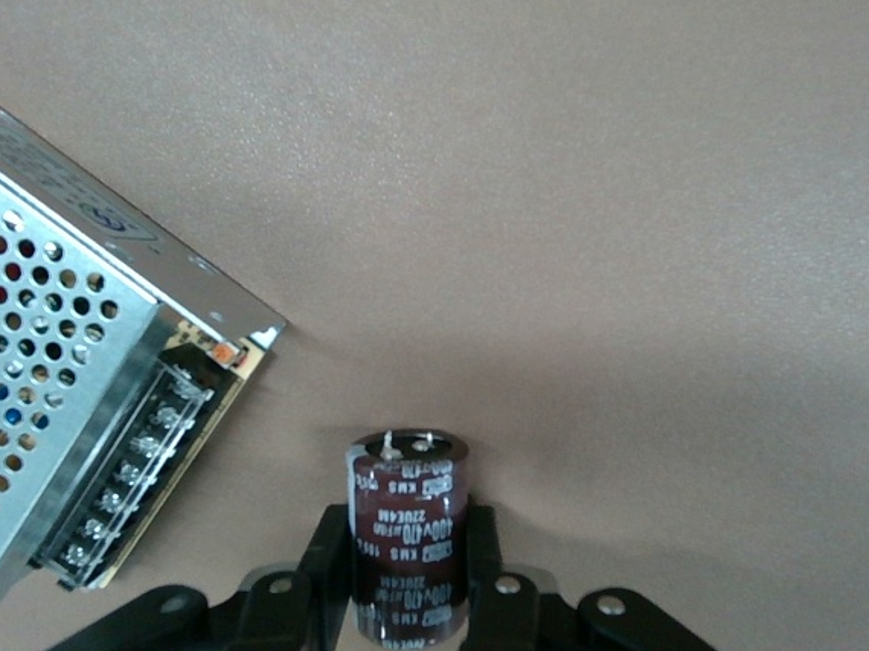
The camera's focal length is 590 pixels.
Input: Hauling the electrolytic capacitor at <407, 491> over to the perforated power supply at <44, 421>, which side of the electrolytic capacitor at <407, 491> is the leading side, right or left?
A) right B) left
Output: B) left
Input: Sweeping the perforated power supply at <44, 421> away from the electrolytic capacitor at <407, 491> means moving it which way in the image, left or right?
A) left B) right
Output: A) left
